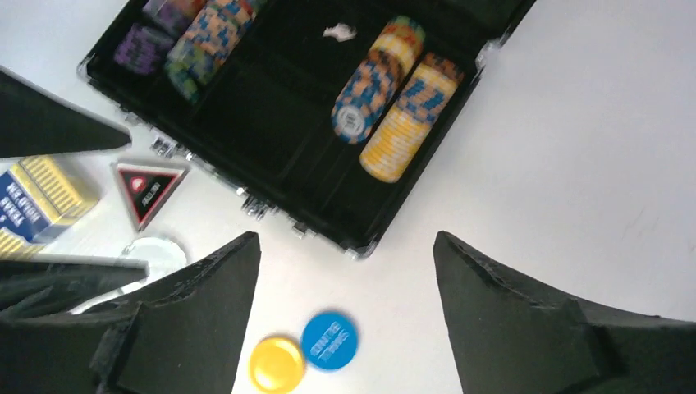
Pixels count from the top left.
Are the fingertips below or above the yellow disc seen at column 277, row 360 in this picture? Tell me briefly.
The fingertips appear above the yellow disc seen at column 277, row 360 in the picture.

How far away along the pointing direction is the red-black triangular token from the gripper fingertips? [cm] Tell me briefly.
The red-black triangular token: 13.5 centimetres.

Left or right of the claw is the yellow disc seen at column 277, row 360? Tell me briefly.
It's left for the yellow disc seen at column 277, row 360.

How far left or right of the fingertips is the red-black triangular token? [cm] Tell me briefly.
18.5 centimetres to the left to line up with the red-black triangular token.

